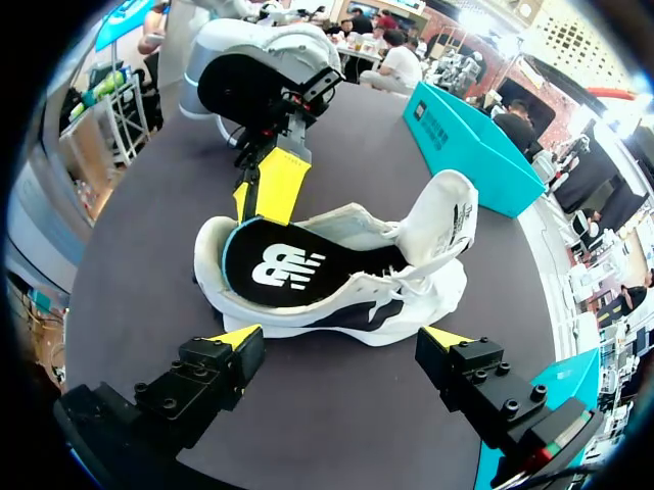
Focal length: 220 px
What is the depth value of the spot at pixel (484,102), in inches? about 102.9in
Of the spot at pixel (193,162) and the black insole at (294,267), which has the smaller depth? the black insole at (294,267)
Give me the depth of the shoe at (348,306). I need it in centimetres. about 15.1cm
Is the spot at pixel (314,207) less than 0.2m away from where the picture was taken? no
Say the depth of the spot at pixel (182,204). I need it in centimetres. about 24.2cm
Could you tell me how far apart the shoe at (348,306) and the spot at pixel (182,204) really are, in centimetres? about 27.3cm
